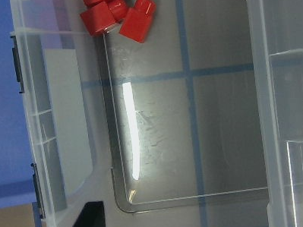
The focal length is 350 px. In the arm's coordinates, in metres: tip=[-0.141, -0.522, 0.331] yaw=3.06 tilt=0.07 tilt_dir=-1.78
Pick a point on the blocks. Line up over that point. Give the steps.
Blocks: at (111, 8)
Where the gripper would land: (191, 111)
Offset right in the picture ≈ -0.101 m
Offset up in the picture ≈ 0.139 m
Picture right, in the arm's axes = (cos(yaw), sin(yaw)) = (cos(3.06), sin(3.06)) = (-0.997, 0.082)
Picture up, in the arm's axes = (-sin(yaw), cos(yaw)) = (-0.082, -0.997)
Move = offset right × picture right + offset up × picture up = -0.101 × (-0.997, 0.082) + 0.139 × (-0.082, -0.997) = (0.089, -0.147) m
Goal = tip + move = (-0.141, -0.522) + (0.089, -0.147) = (-0.052, -0.669) m
Length of the move = √(0.089² + (-0.147)²) = 0.172 m
Lined up to begin with (within 0.02 m)? 0.172 ≥ 0.02, so no
